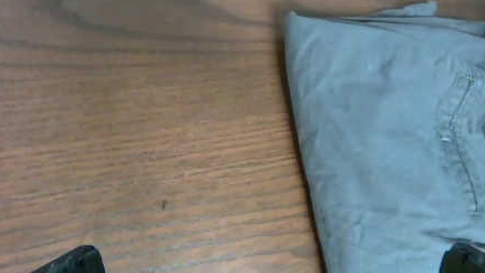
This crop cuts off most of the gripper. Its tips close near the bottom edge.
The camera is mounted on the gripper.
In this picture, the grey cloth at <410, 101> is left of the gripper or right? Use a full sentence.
With respect to the fingers, the grey cloth at <410, 101> is located on the right.
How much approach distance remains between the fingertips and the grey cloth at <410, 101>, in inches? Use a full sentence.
Measured along the approach axis, the fingertips are short of the grey cloth at <410, 101> by 11.0 in.
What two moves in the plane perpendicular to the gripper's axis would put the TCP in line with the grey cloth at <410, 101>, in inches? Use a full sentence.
In the tool frame, pointing the fingers straight at the grey cloth at <410, 101> calls for a shift of 5.5 in right and 2.4 in down.
